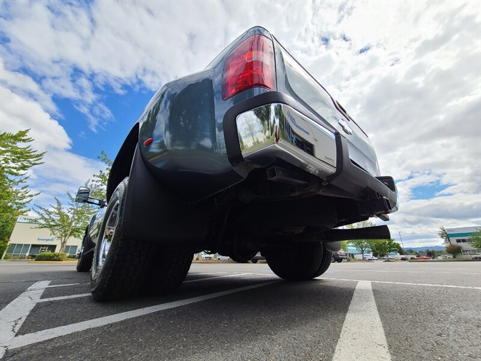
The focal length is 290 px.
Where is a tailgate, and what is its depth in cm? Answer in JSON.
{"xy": [323, 108], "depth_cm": 194.6}
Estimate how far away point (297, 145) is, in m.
1.417
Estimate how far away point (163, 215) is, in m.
1.908
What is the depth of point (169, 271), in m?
2.371
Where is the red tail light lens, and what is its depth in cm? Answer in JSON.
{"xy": [249, 67], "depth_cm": 160.0}
